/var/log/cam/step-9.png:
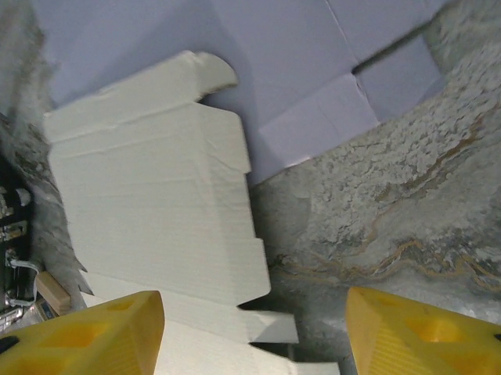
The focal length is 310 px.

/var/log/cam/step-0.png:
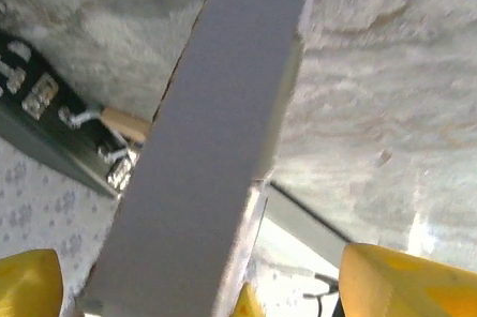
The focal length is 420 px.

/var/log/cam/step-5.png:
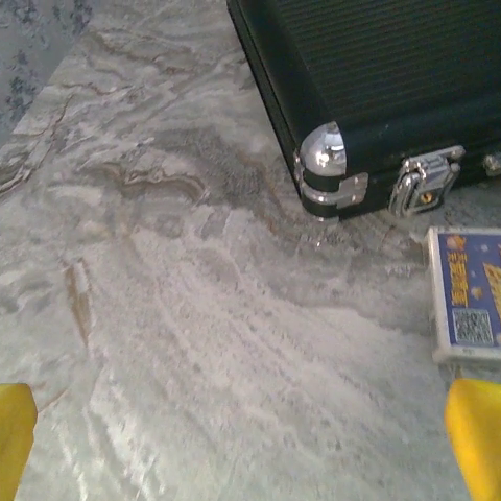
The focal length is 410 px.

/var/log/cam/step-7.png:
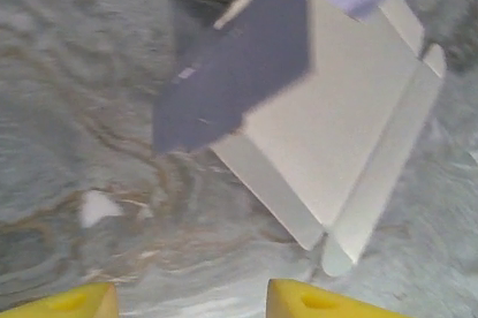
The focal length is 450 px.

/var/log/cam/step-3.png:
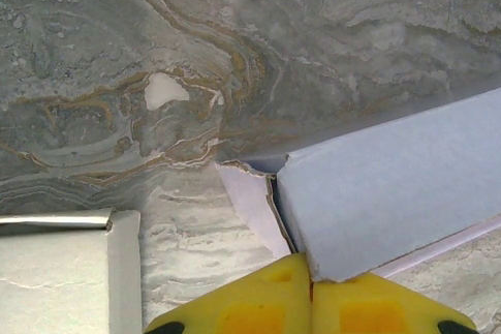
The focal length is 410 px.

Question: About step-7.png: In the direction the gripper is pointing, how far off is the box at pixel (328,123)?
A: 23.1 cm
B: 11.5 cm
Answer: A: 23.1 cm

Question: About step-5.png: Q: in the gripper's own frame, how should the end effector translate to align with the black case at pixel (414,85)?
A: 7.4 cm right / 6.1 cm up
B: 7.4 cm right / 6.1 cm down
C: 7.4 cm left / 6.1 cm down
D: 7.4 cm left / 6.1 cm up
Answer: A: 7.4 cm right / 6.1 cm up

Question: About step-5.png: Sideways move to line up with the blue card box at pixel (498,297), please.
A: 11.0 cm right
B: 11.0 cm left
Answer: A: 11.0 cm right

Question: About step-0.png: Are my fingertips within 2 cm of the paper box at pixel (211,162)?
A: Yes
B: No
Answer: B: No

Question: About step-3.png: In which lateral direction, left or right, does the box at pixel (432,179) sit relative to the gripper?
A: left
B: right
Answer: B: right

